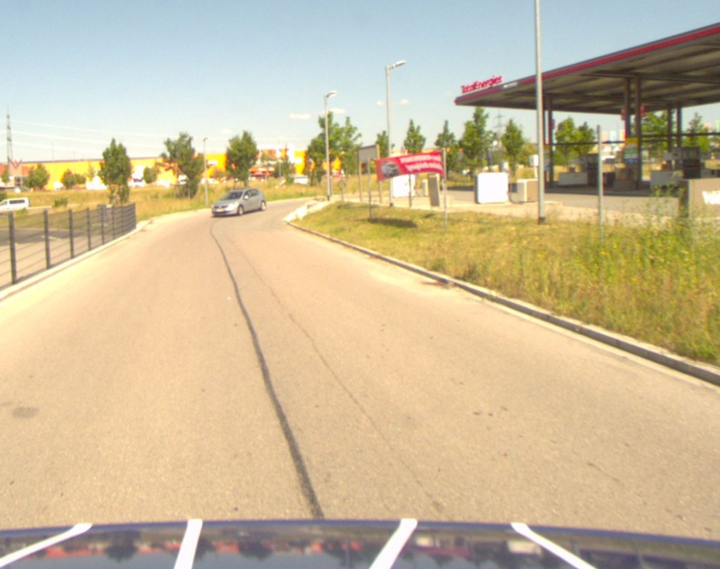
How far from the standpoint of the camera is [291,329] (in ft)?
25.9

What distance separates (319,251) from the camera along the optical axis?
57.3 feet

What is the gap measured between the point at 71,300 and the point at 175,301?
1814 millimetres

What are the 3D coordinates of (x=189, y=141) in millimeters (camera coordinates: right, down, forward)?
(-14929, -12294, 52616)

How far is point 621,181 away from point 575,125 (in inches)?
987

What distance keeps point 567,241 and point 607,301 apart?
5235 mm

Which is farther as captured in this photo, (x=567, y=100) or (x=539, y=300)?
(x=567, y=100)

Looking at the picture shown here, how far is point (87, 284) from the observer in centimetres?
1176

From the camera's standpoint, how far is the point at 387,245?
1738 cm

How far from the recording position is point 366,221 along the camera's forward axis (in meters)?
21.7

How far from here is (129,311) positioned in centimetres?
885

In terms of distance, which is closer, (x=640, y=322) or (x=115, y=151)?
(x=640, y=322)

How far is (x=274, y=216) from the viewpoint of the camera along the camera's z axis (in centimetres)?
3433

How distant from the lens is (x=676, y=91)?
4102cm

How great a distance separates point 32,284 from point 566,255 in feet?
32.4

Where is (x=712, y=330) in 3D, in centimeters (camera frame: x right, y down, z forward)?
(298, 35, 678)

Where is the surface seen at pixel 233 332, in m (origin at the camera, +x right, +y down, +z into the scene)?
(-1.61, 0.60, 7.79)

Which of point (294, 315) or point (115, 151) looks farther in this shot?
point (115, 151)

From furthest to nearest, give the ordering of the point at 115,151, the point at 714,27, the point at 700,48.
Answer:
1. the point at 115,151
2. the point at 700,48
3. the point at 714,27

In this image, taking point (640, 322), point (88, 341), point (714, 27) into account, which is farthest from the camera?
point (714, 27)

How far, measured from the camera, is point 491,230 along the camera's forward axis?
52.1 ft

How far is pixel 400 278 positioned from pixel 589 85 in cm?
3107

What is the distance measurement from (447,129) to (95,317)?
57761mm
